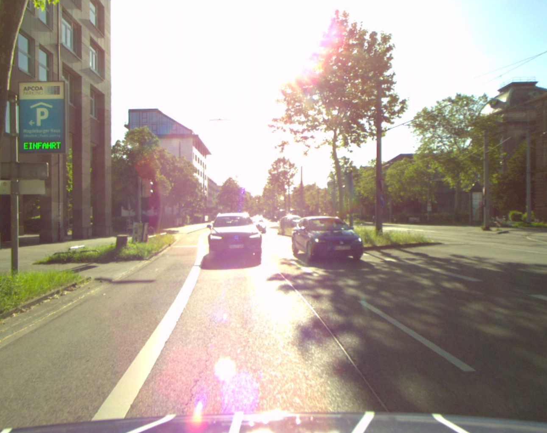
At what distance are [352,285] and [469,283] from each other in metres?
2.60

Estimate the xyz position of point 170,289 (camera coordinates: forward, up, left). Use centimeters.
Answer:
(893, -173, 250)

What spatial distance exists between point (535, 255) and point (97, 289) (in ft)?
46.9

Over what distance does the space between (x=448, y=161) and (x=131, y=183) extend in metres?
37.4

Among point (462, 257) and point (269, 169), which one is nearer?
point (462, 257)

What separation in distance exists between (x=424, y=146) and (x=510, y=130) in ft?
115

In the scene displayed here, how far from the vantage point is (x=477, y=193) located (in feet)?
159

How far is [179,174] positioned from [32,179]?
139 feet

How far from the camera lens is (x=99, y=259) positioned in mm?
12858

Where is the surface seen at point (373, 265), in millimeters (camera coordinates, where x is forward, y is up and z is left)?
(12314, -1528, -3007)

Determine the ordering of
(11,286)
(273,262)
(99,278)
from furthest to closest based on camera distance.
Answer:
(273,262) > (99,278) > (11,286)

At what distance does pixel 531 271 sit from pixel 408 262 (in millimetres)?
3276

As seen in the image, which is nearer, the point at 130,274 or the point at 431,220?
the point at 130,274

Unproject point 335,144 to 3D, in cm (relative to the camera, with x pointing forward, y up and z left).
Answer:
(2389, 432, -356)

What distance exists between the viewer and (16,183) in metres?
7.74

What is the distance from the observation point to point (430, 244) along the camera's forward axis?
1789 centimetres

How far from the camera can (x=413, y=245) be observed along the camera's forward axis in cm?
1737

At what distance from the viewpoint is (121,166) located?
36583 millimetres

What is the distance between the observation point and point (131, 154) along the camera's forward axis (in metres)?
37.5

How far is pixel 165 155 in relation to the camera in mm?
47137

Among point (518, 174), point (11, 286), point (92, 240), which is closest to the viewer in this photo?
point (11, 286)

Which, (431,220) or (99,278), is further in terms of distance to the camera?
(431,220)

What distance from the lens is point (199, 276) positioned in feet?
35.4
